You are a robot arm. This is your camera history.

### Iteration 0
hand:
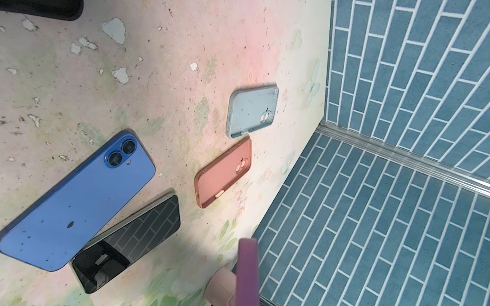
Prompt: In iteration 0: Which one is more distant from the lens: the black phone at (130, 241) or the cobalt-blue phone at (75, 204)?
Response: The black phone


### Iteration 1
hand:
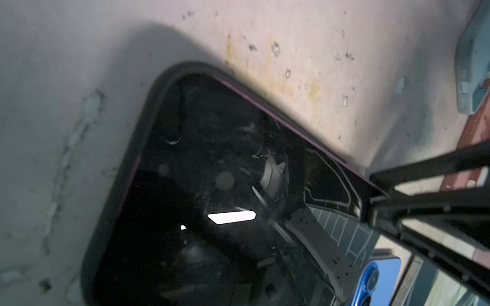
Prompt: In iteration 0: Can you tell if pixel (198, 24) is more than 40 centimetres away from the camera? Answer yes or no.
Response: No

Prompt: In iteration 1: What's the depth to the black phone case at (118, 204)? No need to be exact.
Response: Roughly 7 centimetres


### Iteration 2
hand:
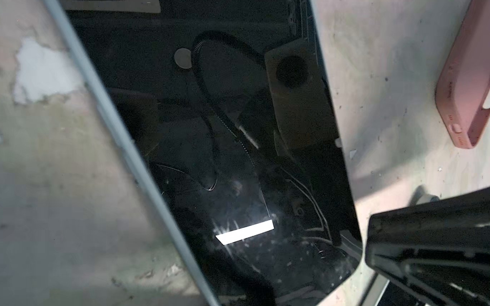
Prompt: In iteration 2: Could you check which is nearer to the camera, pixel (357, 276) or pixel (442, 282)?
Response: Pixel (442, 282)

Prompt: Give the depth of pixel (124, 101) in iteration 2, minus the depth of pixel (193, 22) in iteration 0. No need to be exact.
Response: -22 centimetres

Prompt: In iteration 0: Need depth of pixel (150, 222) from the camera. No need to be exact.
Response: Roughly 33 centimetres

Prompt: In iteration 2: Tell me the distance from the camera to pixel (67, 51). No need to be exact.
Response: Roughly 6 centimetres

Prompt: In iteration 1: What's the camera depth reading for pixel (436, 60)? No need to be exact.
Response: Roughly 18 centimetres

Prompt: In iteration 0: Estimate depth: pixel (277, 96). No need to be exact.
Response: Roughly 52 centimetres

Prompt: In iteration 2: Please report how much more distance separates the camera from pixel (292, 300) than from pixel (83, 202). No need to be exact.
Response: Roughly 4 centimetres

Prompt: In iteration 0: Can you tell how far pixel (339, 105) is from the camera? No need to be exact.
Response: Roughly 81 centimetres

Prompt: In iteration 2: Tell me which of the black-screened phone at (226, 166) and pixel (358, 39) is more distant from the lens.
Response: Pixel (358, 39)

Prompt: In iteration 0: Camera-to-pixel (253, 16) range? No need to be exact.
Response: Roughly 37 centimetres

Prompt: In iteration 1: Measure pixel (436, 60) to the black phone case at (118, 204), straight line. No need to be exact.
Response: Roughly 23 centimetres

